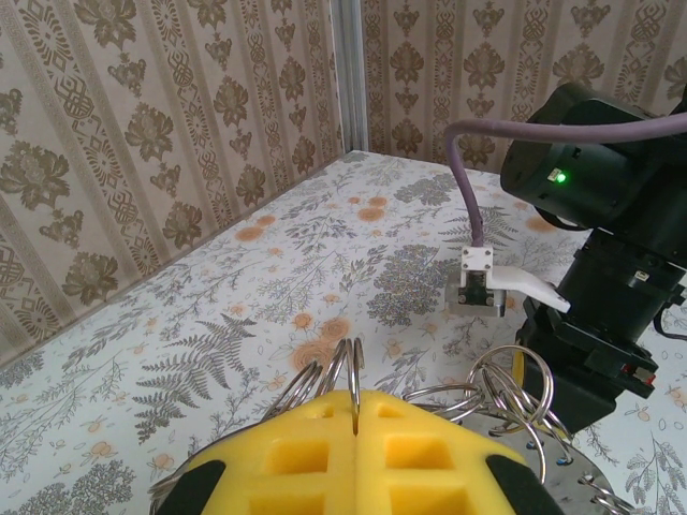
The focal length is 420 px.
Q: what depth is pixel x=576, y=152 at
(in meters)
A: About 0.227 m.
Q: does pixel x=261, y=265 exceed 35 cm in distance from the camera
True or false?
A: true
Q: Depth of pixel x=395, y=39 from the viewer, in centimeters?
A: Estimated at 74.5 cm.
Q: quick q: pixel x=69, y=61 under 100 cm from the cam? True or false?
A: true
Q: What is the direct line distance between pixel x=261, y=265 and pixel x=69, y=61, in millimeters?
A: ~305 mm
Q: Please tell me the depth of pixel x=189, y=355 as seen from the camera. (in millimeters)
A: That's 424 mm.
